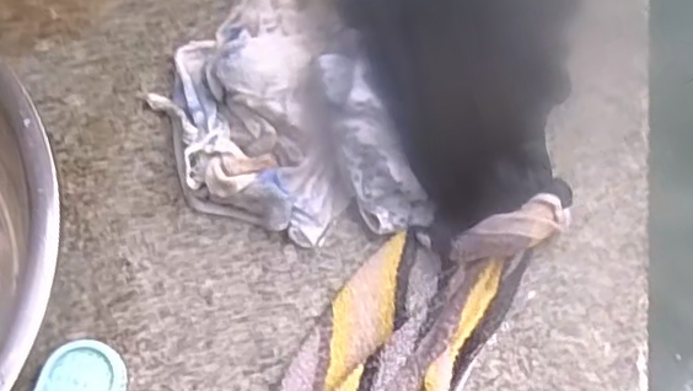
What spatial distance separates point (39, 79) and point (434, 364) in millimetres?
376

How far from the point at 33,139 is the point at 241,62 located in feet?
0.499

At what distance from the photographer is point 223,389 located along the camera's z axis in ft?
1.565

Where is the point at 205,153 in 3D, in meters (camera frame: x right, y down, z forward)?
(-0.101, -0.030, 0.510)

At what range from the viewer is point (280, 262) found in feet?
1.699

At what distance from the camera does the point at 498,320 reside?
0.506 m

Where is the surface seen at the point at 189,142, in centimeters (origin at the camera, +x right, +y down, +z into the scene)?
(-11.4, -3.8, 51.8)

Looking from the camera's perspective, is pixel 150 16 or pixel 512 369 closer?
pixel 512 369

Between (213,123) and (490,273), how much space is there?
22.9 centimetres

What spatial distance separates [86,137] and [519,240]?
334 mm

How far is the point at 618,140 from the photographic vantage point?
1.896 feet

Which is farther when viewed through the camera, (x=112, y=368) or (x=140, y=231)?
(x=140, y=231)

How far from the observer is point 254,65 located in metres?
0.507

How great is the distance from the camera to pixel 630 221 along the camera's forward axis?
1.794ft

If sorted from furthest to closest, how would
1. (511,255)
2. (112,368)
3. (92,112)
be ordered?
(92,112) > (511,255) > (112,368)

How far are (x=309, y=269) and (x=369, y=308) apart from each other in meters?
0.053

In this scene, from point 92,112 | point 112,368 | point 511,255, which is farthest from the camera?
point 92,112

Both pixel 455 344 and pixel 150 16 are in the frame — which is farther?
pixel 150 16

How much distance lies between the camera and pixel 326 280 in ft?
1.688

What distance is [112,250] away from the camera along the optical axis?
513 millimetres

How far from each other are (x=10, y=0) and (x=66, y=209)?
206 millimetres

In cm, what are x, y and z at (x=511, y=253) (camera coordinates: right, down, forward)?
(11.2, 4.0, 48.5)

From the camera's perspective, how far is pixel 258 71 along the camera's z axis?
505 mm
